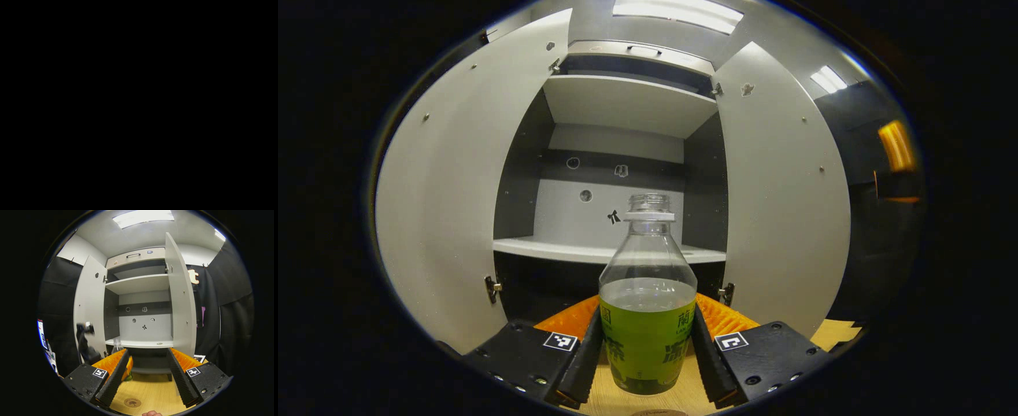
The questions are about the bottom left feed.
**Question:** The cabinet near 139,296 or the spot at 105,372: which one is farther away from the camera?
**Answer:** cabinet near 139,296

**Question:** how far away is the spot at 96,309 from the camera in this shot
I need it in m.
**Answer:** 0.500

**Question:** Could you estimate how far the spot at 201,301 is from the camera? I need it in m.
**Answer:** 0.739

